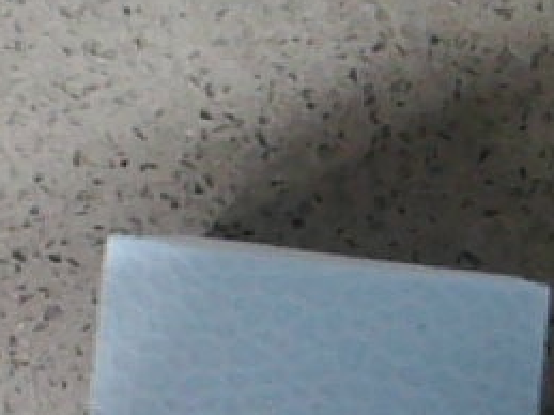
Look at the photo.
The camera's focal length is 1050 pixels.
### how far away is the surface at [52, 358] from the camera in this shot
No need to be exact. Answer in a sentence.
The distance between the camera and the surface at [52, 358] comes out to 205 mm.

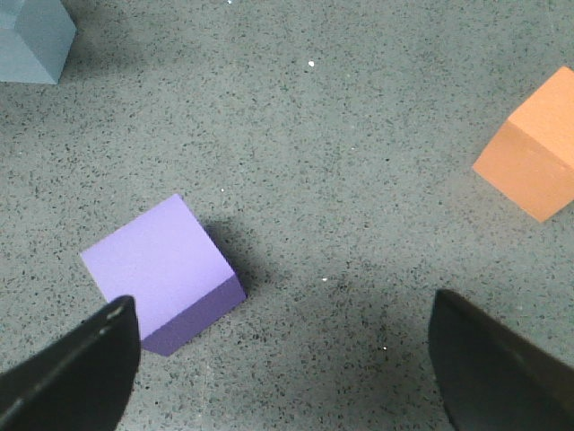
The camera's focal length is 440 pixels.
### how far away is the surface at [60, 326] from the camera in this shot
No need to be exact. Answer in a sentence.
The distance between the camera and the surface at [60, 326] comes out to 281 mm.

